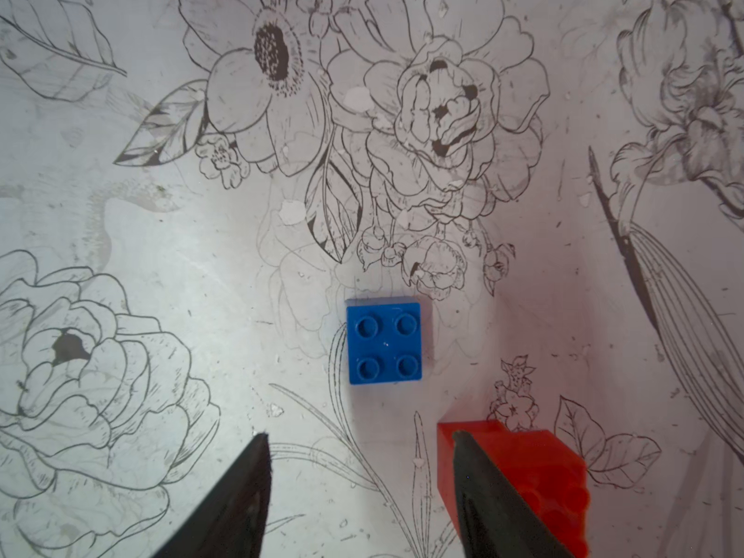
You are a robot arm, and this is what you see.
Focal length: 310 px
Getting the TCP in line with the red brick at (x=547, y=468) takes 6.2 cm to the right and 1.5 cm down.
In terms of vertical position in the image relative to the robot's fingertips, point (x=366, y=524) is further down.
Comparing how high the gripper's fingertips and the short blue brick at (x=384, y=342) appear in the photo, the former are lower.
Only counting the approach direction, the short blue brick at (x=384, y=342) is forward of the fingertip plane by 4.3 cm.
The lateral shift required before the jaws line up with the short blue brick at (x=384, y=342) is 0.8 cm to the right.
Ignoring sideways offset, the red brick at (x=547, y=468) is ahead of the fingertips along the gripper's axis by 0.6 cm.
